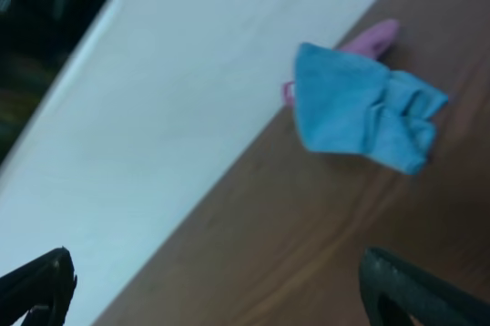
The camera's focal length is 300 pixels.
<question>what's the side-to-side gap from the fingers to the cloth @ [367, 105]
Report lengths in centimeters.</question>
<answer>right: 18.0</answer>
<question>In this picture, how far from the camera is the cloth @ [367, 105] in centimeters?</question>
<answer>34.5</answer>
